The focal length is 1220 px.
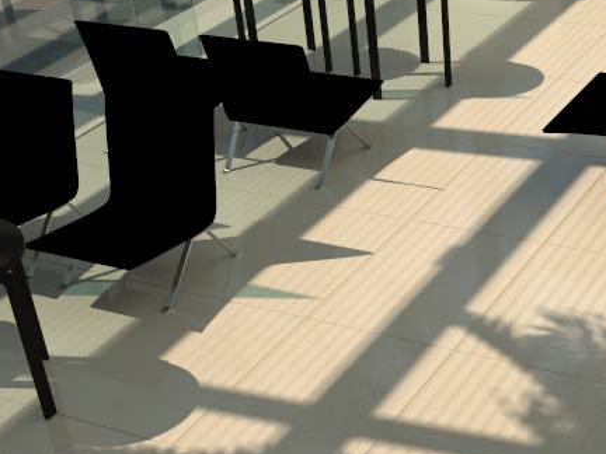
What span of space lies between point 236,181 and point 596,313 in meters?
2.66

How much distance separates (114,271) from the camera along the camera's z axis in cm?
682

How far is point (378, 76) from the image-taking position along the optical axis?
28.1ft

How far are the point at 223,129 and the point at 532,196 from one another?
7.70 ft

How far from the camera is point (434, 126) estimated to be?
812 centimetres

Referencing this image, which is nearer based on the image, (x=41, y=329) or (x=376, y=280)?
(x=41, y=329)

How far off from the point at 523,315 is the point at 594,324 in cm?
35

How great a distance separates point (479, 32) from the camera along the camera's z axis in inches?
380

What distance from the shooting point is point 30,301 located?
5918mm

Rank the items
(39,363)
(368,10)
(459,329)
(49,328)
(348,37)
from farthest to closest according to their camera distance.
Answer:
(348,37), (368,10), (49,328), (459,329), (39,363)

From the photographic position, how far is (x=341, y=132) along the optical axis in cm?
820

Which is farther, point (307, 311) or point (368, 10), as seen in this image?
point (368, 10)

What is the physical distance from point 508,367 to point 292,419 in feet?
3.37

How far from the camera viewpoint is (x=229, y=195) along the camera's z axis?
24.7 ft

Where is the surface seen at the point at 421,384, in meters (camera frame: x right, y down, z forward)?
(0.54, 0.71, 5.51)

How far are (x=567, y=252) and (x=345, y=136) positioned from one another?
2144mm

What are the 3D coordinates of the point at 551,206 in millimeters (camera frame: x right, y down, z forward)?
(1412, -117, 6935)

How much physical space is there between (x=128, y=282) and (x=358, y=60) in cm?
311

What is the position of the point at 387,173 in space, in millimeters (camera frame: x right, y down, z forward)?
(522, -321, 7569)

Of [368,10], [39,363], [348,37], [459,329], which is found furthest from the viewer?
[348,37]

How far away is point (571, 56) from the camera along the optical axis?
9.01m

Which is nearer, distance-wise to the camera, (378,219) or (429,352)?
(429,352)

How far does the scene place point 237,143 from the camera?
27.0 feet
